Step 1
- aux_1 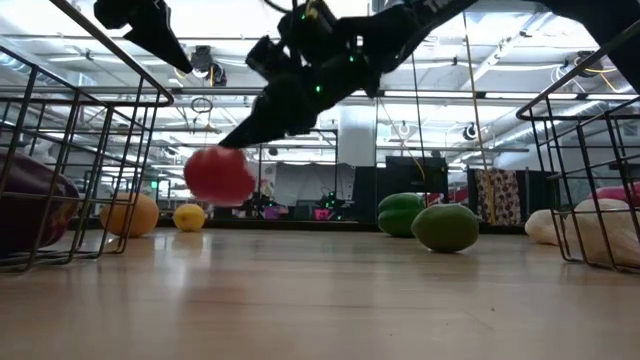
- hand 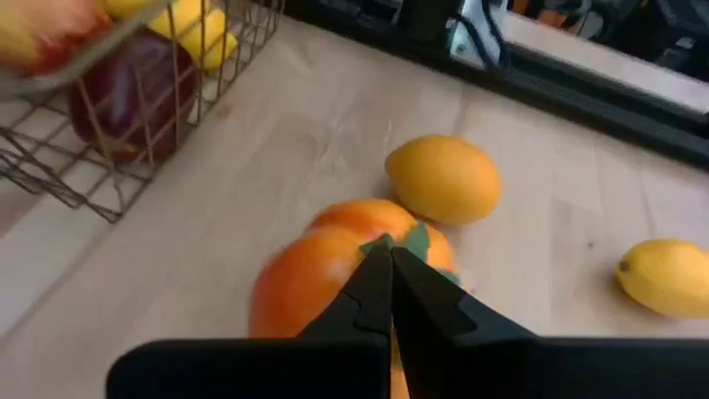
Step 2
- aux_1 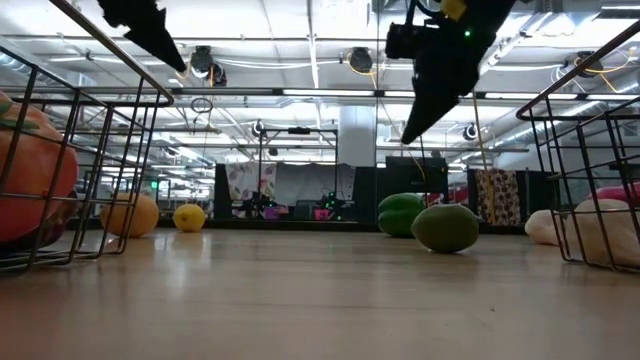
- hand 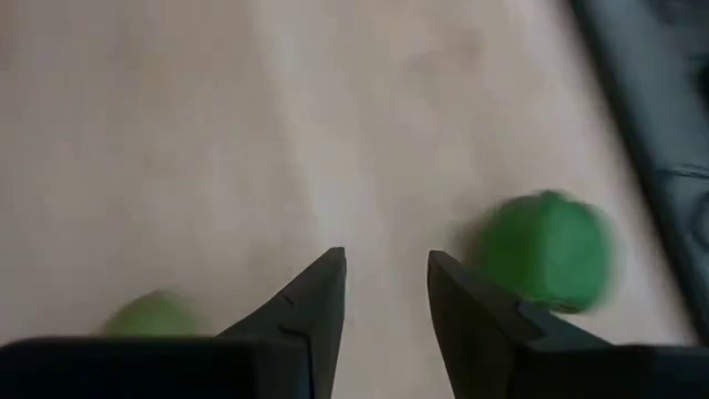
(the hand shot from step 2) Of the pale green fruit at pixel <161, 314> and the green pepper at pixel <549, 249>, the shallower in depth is the pale green fruit.
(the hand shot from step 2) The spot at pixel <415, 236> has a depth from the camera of 25.7 centimetres.
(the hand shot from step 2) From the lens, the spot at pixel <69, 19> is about 22.2 centimetres away.
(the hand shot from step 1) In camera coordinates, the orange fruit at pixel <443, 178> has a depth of 22.6 centimetres.
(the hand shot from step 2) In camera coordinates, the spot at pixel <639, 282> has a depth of 30.5 centimetres.
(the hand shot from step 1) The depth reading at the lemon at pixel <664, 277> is 22.9 centimetres.
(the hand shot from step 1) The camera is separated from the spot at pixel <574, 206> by 30.0 centimetres.
